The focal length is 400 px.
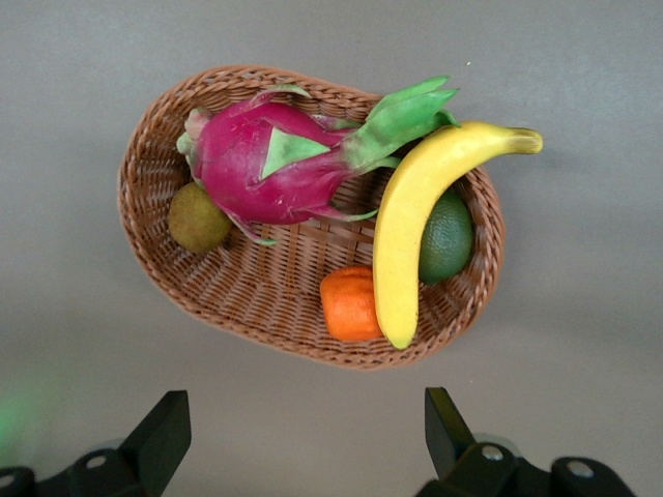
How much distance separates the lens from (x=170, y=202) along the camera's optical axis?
1.295 ft

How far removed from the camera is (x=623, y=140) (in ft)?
1.168

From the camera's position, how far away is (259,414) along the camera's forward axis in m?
0.496

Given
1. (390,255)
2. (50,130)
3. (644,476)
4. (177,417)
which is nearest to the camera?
(177,417)

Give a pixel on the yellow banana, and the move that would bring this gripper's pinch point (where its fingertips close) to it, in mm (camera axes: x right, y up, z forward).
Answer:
[408, 233], offset (66, 72, 132)

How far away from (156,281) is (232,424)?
233mm

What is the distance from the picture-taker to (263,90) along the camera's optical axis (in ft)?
1.080

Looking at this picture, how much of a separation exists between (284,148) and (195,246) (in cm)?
15.7

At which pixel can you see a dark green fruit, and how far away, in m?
(451,238), 0.325 m

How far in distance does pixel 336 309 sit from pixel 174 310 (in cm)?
22.5

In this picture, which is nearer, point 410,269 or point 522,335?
point 410,269

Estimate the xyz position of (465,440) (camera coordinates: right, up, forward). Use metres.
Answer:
(0.038, -0.055, 0.114)

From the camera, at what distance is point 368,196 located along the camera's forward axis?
38.5 centimetres

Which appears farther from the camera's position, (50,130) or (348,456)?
(348,456)

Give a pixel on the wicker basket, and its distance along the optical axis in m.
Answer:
(136, 207), 0.366 m

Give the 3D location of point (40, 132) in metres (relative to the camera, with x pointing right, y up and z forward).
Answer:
(-0.312, 0.126, 0.423)

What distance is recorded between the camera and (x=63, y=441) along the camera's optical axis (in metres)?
0.552

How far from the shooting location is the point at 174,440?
0.135 metres

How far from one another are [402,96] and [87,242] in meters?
0.385

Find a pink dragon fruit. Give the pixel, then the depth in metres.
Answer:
(264, 167), 0.281 metres

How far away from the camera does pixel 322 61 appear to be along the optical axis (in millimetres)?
369

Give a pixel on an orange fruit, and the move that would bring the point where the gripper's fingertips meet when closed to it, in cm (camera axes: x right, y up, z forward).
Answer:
[349,303], offset (2.4, 1.4, 17.8)
